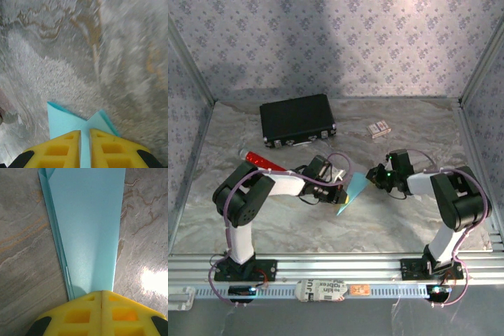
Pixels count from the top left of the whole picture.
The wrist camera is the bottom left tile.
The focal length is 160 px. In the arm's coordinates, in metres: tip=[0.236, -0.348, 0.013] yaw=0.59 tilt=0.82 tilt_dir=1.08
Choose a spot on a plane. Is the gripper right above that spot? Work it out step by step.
Plane: at (88, 215)
Going straight down, the gripper lands at: (95, 298)
Offset right in the image ≈ -0.007 m
Offset up in the image ≈ 0.049 m
Image right, in the arm's axes = (cos(yaw), sin(yaw)) = (cos(0.59), sin(0.59)) = (0.831, 0.556)
Image up, in the arm's axes = (-sin(yaw), cos(yaw)) = (-0.556, 0.831)
Move = offset right * image right + offset up * image up = -0.007 * (0.831, 0.556) + 0.049 * (-0.556, 0.831) = (-0.033, 0.037) m
New position = tip + move = (0.236, -0.348) + (-0.033, 0.037) = (0.203, -0.311) m
Distance to move = sqrt((-0.033)^2 + 0.037^2) = 0.050 m
Lined up (within 0.02 m)? 0.050 >= 0.02, so no
